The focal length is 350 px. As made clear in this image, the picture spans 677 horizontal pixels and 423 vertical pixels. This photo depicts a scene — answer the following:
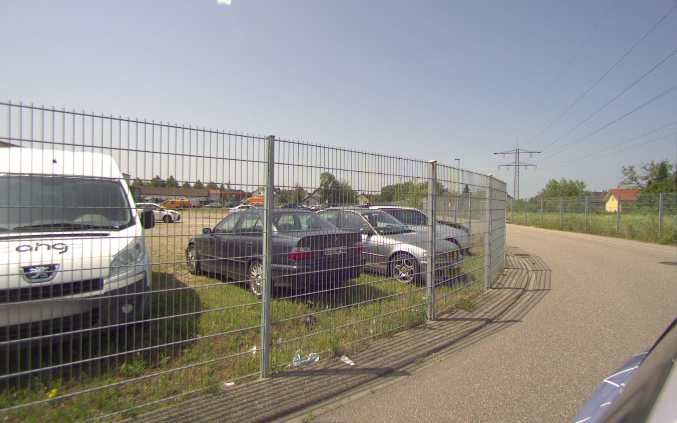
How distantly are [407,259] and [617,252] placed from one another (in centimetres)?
938

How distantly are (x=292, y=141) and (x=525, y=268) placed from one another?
774 centimetres

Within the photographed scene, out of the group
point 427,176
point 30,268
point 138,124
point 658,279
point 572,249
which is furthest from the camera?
point 572,249

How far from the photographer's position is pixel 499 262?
25.1ft

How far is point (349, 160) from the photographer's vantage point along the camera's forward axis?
377 centimetres

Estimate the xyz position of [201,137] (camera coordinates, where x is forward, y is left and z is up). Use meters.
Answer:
(2.75, 1.04, 0.53)

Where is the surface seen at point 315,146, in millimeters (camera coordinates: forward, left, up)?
(3361, 180, 559)

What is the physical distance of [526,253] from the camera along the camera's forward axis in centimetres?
1153

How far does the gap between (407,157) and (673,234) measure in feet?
54.1

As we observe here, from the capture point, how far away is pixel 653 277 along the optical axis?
761 centimetres

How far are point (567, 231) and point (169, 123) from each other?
23.0 meters

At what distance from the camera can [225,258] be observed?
6.20 m

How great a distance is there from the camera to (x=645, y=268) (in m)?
8.75

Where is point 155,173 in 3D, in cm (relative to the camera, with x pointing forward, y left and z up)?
(261, 133, 24)

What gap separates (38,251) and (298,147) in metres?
2.47

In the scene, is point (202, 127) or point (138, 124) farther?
point (202, 127)

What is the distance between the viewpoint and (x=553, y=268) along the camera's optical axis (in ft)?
29.2

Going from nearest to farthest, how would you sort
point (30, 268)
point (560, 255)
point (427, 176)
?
1. point (30, 268)
2. point (427, 176)
3. point (560, 255)

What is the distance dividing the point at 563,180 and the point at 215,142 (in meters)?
85.0

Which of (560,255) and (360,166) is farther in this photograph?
(560,255)

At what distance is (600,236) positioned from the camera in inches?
676

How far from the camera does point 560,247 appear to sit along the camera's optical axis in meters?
12.9

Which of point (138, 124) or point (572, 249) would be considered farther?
point (572, 249)
